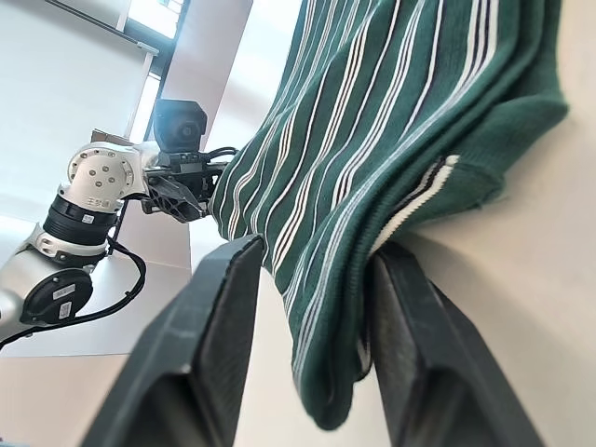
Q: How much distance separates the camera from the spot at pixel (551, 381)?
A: The range from the camera to the spot at pixel (551, 381) is 2.5 inches.
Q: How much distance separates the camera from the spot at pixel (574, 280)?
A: The range from the camera to the spot at pixel (574, 280) is 2.5 inches.
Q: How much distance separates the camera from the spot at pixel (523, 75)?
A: The range from the camera to the spot at pixel (523, 75) is 3.0 inches.
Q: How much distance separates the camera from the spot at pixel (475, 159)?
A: The range from the camera to the spot at pixel (475, 159) is 2.7 inches.
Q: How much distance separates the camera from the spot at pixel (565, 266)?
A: The range from the camera to the spot at pixel (565, 266) is 2.5 inches.
